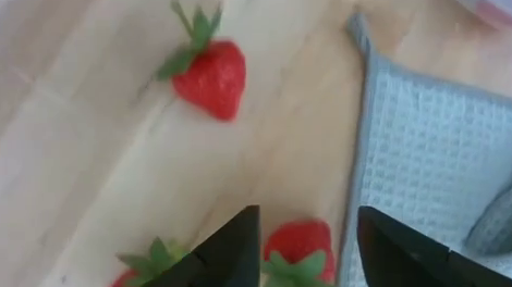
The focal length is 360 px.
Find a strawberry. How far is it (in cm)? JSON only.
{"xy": [297, 251], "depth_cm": 16.4}
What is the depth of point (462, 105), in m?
0.196
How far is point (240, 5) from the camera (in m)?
0.169
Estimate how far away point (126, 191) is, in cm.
15.3
